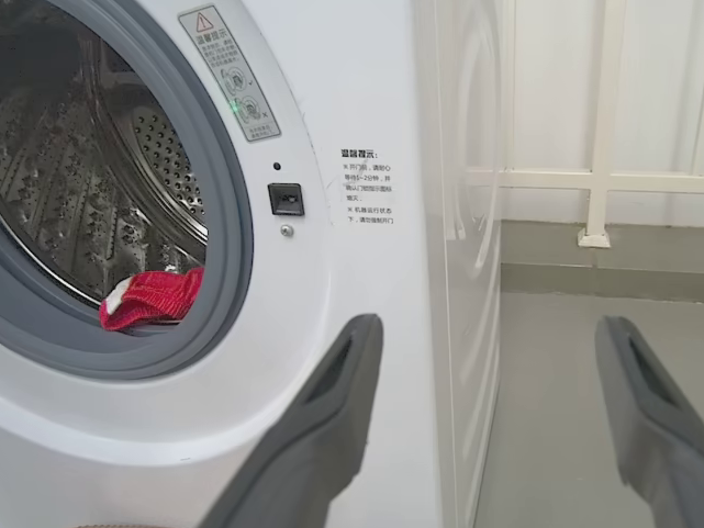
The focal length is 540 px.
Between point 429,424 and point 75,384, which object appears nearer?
point 429,424

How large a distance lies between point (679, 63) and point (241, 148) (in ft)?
3.203

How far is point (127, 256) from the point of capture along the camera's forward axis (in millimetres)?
731

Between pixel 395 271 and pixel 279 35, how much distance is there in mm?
151

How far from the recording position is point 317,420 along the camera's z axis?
75 mm

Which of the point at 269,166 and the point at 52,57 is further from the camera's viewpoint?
the point at 52,57

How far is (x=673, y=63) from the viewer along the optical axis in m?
0.946

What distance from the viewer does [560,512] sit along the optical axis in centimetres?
61.8

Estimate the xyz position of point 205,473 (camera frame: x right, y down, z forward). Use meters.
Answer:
(-0.120, 0.177, 0.490)

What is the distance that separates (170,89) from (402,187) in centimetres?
15.9

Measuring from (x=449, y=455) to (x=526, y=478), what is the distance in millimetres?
309

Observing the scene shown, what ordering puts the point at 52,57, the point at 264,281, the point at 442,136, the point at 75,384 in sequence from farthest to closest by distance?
the point at 52,57 → the point at 75,384 → the point at 264,281 → the point at 442,136

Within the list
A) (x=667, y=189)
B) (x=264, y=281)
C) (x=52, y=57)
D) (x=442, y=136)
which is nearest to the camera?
(x=442, y=136)

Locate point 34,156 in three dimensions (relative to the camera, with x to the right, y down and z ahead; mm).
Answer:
(-337, -117, 647)

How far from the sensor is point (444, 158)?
341 millimetres

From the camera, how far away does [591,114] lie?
102.2cm

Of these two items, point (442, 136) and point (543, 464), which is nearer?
point (442, 136)

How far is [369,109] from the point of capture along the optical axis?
300 mm

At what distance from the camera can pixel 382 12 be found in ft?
0.900

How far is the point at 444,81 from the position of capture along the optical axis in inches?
12.83

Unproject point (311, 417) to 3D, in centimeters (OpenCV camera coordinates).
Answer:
(-0.5, 2.1, 7.6)

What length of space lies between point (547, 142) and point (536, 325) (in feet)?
1.333

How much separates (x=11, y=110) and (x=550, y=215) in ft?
3.292
